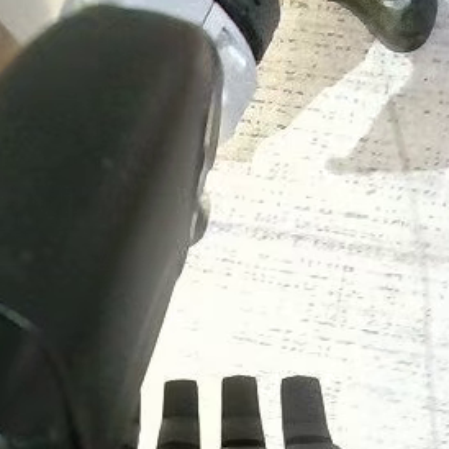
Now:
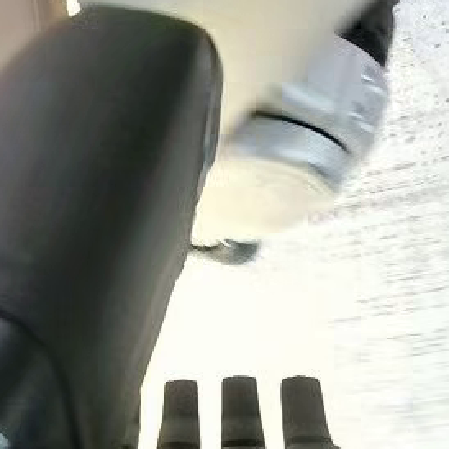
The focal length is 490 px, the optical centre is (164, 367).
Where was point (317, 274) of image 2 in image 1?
[244, 290]
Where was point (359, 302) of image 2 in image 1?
[273, 330]
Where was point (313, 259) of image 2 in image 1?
[246, 275]
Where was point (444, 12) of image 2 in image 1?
[446, 82]
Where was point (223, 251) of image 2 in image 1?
hidden
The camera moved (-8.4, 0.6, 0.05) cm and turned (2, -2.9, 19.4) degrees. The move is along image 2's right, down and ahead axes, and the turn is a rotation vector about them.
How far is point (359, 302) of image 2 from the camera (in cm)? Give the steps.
Match in image 1: (273, 330)
Lens distortion: small
Without the rotation = (273, 330) rotated by (-2, 2.9, -19.4) degrees = (283, 308)
Parallax in x = 283 - 359 = -76 px
Pixels from centre = 283 - 164 = 119 px
Depth = (focal length × move right - pixels from centre × move ahead) / parallax = (490 × (-8.4) - 119 × 0.05) / (-76) = (-4116 - 5.95) / (-76) = -4121.95 / (-76) = 54.2 cm
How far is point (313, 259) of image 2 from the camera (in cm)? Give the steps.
Match in image 1: (246, 275)
Lens distortion: small
Without the rotation = (246, 275) rotated by (-2, 2.9, -19.4) degrees = (238, 265)
Parallax in x = 238 - 313 = -75 px
Pixels from centre = 238 - 164 = 74 px
Depth = (focal length × move right - pixels from centre × move ahead) / parallax = (490 × (-8.4) - 74 × 0.05) / (-75) = (-4116 - 3.7) / (-75) = -4119.7 / (-75) = 54.9 cm
